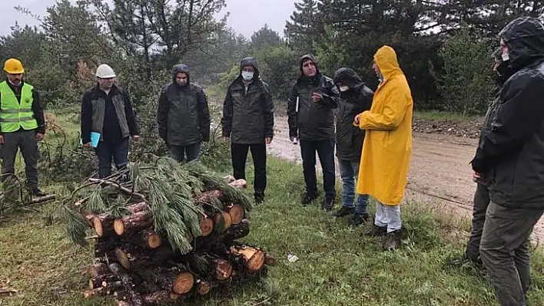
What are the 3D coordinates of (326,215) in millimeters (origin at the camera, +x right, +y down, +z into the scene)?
(649, 745, 5086)

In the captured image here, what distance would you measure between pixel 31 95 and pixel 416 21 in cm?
1557

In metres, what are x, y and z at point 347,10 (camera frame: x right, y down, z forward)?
(3.22, -6.07, 18.28)

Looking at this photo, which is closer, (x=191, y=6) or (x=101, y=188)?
(x=101, y=188)

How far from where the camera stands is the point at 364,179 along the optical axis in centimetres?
427

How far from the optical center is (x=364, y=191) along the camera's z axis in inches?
169

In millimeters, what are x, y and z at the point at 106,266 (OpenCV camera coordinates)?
(-1369, 940, 3557)

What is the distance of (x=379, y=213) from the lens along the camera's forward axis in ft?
14.4

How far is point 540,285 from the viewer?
3354 mm

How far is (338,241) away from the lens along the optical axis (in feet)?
14.3

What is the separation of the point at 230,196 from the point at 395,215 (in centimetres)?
168

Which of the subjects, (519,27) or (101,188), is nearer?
(519,27)

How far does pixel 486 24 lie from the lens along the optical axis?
16.3 metres

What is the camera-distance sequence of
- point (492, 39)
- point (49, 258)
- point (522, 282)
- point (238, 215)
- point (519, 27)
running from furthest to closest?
point (492, 39) → point (49, 258) → point (238, 215) → point (522, 282) → point (519, 27)

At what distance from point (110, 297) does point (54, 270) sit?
95 cm

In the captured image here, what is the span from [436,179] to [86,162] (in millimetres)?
6244

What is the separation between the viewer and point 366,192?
14.1 ft

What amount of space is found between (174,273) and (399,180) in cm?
218

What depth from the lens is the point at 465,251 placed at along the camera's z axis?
3863 millimetres

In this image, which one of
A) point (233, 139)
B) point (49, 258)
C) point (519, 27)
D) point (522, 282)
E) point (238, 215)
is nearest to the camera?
point (519, 27)

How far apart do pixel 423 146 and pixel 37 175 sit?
9.18 meters

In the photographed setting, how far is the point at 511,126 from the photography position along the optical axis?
2.51m

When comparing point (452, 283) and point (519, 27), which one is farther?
point (452, 283)
